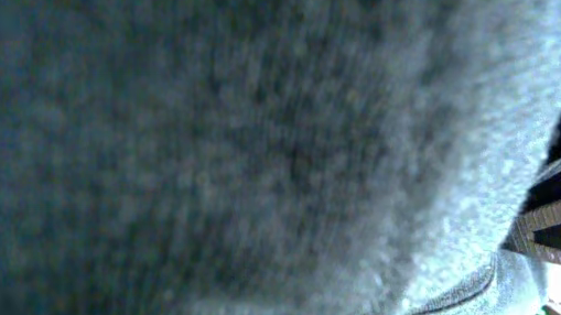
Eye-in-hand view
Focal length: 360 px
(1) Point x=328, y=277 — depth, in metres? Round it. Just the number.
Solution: 0.07
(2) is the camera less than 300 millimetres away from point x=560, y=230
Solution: yep
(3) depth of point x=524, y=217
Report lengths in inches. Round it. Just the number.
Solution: 5
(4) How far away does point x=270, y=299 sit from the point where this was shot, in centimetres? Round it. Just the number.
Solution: 6
